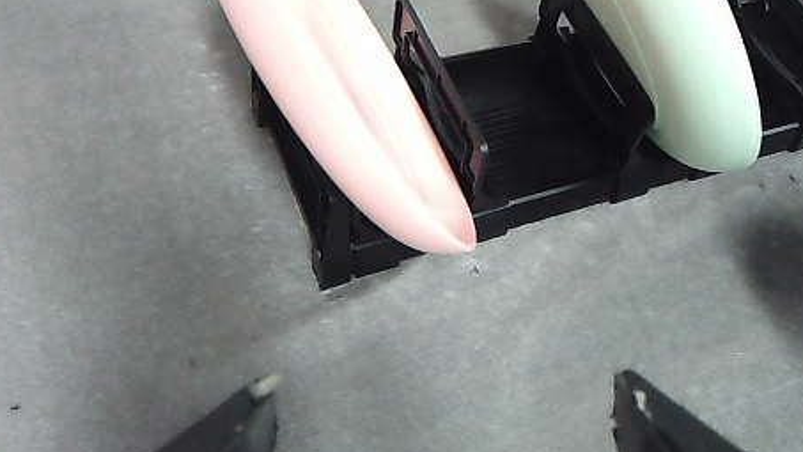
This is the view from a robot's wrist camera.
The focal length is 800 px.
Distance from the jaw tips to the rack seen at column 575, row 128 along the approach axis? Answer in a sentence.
The forward offset of the rack seen at column 575, row 128 from the gripper's fingertips along the tool axis is 0.350 m.
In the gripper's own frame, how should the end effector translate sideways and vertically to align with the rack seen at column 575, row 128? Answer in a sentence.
Aligning the claw with the rack seen at column 575, row 128 in gripper coordinates takes 0.074 m right and 0.050 m down.
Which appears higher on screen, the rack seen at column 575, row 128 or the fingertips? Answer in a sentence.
In the image, the rack seen at column 575, row 128 appears higher than the fingertips.
